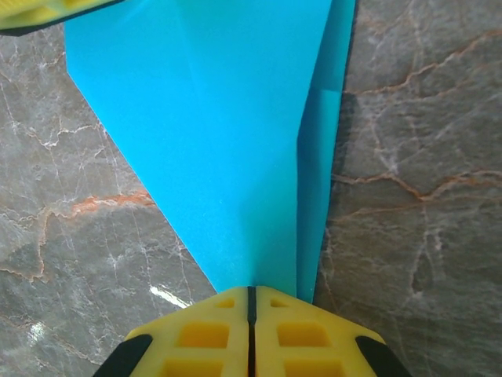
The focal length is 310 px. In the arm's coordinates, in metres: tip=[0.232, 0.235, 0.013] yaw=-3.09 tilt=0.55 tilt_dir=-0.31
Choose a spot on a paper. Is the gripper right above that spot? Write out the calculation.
Paper: pixel (196, 86)
Where the gripper would land: (257, 299)
Error right in the picture ≈ -0.020 m
Error up in the picture ≈ 0.062 m
Picture right, in the arm's axes = (cos(yaw), sin(yaw)) = (cos(-3.09), sin(-3.09)) = (-0.999, -0.052)
Picture up, in the arm's axes = (-sin(yaw), cos(yaw)) = (0.052, -0.999)
Move = error right * picture right + error up * picture up = -0.020 * (-0.999, -0.052) + 0.062 * (0.052, -0.999) = (0.023, -0.061) m
New position = tip + move = (0.232, 0.235) + (0.023, -0.061) = (0.255, 0.174) m
Distance to move = sqrt(0.023^2 + (-0.061)^2) = 0.065 m
Lined up (within 0.02 m)? 0.065 >= 0.02, so no
